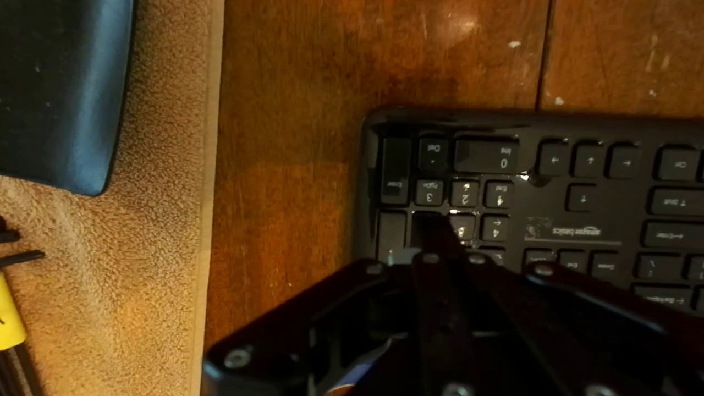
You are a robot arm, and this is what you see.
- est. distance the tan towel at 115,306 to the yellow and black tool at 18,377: 9 centimeters
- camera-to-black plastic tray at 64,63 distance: 19 centimeters
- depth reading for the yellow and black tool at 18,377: 26 centimeters
